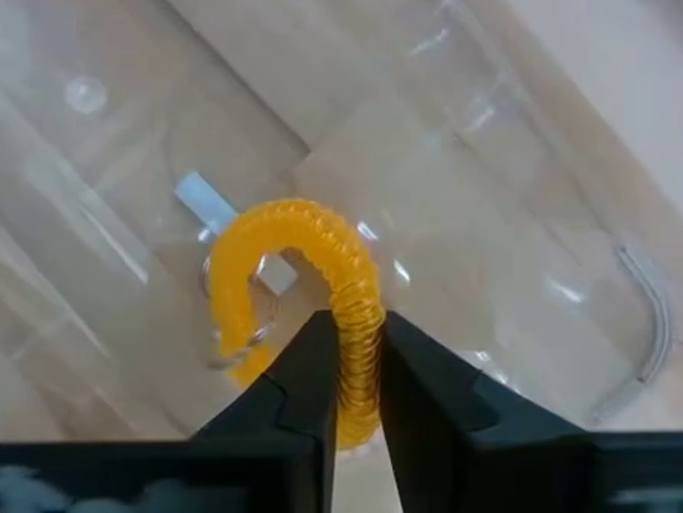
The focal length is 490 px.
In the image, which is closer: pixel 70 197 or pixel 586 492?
pixel 586 492

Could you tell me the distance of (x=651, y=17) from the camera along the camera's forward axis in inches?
6.13

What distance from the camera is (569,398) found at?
0.524 ft

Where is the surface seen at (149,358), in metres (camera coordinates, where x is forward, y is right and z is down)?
(0.152, -0.060, 0.032)

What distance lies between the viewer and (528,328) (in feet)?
0.523

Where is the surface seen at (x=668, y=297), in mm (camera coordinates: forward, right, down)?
(161, 104, 13)

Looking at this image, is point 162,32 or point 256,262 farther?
point 162,32

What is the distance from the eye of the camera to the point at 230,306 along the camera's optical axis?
0.126 metres

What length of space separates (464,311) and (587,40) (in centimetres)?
9.2

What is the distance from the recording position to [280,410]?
2.55 inches

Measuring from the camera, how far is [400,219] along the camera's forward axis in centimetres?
15.4

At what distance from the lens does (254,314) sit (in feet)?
0.429

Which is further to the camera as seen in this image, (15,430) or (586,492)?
(15,430)

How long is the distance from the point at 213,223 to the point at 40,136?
0.059 m

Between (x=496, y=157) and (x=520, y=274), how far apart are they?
0.123 feet

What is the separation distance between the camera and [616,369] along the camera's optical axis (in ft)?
0.524

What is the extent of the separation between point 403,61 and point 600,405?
12.4 centimetres
